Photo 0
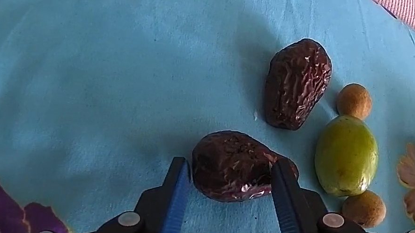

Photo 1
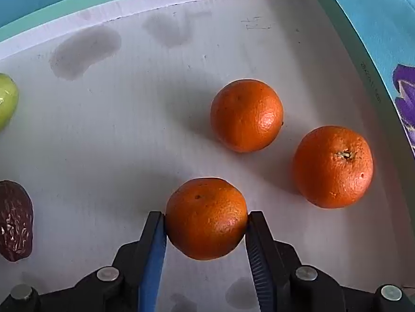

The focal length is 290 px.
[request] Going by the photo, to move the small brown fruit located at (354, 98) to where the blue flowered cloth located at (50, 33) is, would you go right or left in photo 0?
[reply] left
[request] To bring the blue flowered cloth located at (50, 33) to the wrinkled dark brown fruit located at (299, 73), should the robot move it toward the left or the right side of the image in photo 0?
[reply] right
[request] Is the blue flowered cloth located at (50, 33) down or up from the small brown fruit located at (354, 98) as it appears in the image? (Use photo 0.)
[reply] up
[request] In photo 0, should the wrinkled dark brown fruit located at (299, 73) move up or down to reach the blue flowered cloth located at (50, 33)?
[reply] up
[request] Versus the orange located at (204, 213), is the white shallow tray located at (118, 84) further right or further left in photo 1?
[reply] left
